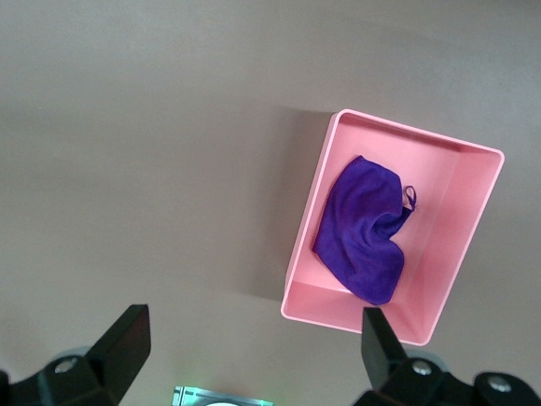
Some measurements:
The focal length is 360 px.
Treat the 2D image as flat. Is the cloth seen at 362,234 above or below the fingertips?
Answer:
The cloth seen at 362,234 appears above the fingertips in the 2D image.
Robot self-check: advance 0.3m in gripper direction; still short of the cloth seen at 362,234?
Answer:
Yes.
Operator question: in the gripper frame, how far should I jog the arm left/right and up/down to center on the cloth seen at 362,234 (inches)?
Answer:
You'd move 5.5in right and 2.8in down.
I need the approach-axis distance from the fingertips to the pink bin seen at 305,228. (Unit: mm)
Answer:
352mm.
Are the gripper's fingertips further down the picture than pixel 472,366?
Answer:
No.
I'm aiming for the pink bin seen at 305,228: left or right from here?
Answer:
Right, judging by the image.
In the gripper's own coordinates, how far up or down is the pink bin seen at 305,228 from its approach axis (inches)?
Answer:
You'd move 1.8in down.
